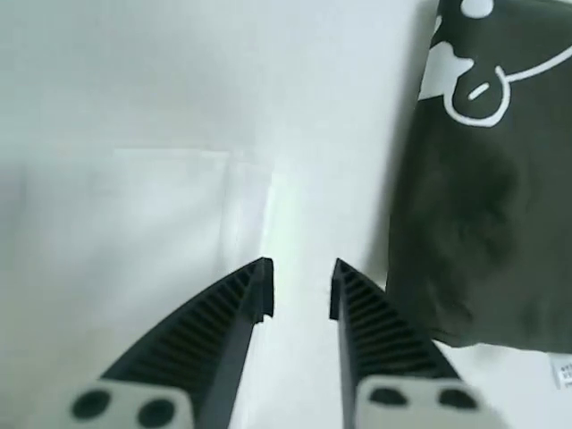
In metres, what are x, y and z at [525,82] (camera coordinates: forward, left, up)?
(0.157, -0.090, 0.051)

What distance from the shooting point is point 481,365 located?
0.210m

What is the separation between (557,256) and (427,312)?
5.8cm

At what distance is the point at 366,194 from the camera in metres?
0.187

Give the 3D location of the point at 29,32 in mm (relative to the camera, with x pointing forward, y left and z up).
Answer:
(170, 112, 77)

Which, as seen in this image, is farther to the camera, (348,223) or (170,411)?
(348,223)

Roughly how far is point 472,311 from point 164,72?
164 mm

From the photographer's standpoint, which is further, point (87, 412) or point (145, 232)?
point (145, 232)

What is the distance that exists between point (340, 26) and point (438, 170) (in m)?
0.073

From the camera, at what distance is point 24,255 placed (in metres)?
0.194

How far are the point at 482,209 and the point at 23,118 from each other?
0.659ft

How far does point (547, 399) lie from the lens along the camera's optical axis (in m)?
0.215

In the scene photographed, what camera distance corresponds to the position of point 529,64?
0.512ft

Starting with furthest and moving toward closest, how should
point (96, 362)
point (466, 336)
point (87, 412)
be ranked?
1. point (96, 362)
2. point (466, 336)
3. point (87, 412)

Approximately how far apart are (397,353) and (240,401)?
15.2 cm

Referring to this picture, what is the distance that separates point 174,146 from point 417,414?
0.491ft

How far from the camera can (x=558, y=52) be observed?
0.155 meters

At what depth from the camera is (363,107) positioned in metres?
0.178

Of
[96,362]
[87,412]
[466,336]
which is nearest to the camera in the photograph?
[87,412]

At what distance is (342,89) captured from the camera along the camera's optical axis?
176 millimetres

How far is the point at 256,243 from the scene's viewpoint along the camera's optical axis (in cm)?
19.3

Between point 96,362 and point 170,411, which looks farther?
point 96,362

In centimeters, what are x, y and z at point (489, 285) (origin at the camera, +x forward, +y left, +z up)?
(16.6, -8.0, -2.9)
